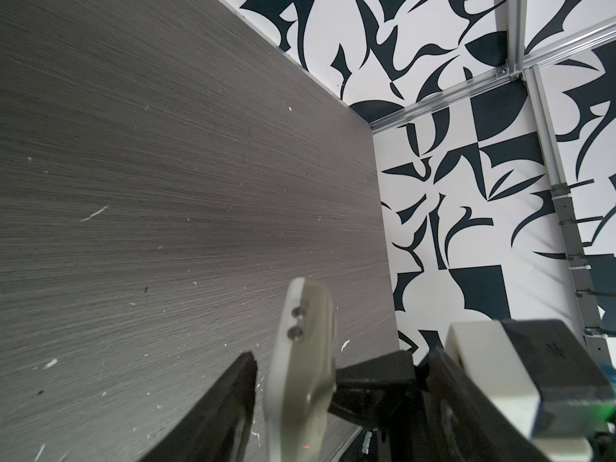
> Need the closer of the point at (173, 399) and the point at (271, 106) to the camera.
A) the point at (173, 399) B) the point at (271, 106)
A
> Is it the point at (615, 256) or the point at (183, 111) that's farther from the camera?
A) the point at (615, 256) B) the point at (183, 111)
A
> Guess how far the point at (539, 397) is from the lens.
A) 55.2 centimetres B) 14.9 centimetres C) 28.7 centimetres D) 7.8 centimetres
D
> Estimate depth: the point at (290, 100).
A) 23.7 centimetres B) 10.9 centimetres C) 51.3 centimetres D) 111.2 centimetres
C
